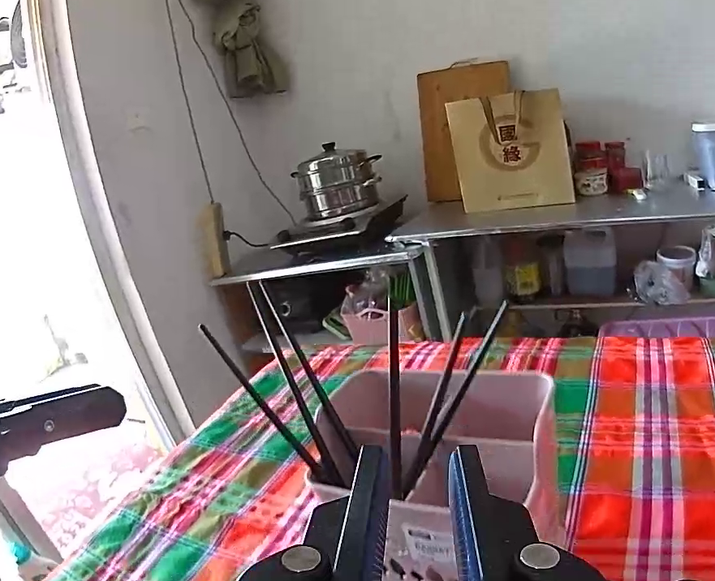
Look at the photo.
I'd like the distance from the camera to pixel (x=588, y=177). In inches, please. 50.4in
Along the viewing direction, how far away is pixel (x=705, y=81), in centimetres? 113.2cm
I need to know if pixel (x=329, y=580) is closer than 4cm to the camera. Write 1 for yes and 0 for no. 0
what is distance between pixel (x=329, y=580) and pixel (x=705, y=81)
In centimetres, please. 162.9cm
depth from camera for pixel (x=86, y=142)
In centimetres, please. 124.9cm
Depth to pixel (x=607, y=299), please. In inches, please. 53.9in
